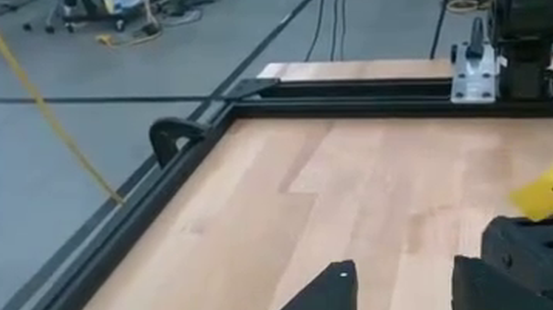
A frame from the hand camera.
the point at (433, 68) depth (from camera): 68.1 cm
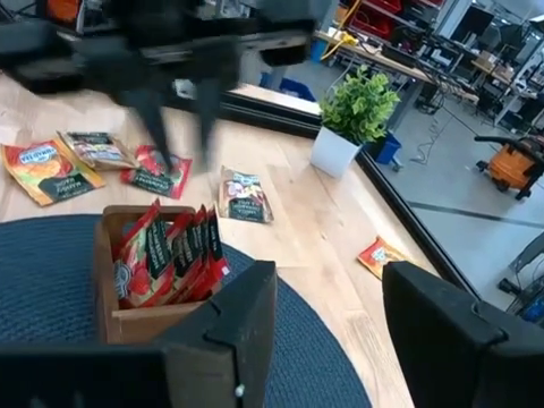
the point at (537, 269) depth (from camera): 241.8 cm
